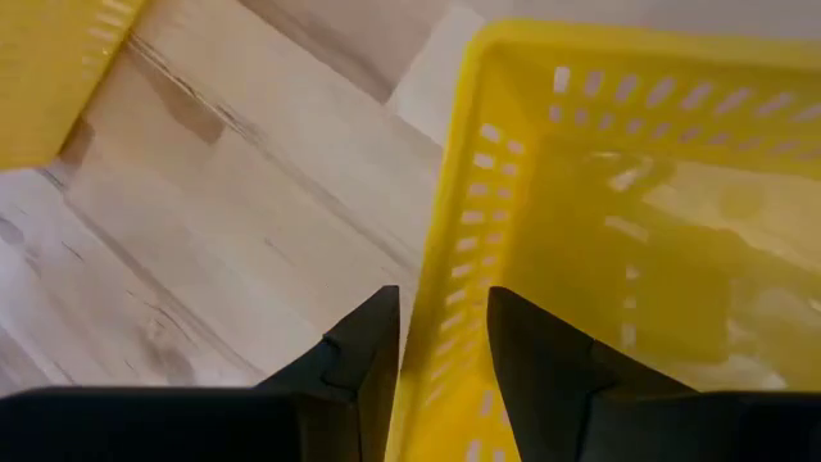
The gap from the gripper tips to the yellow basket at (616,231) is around six centimetres.
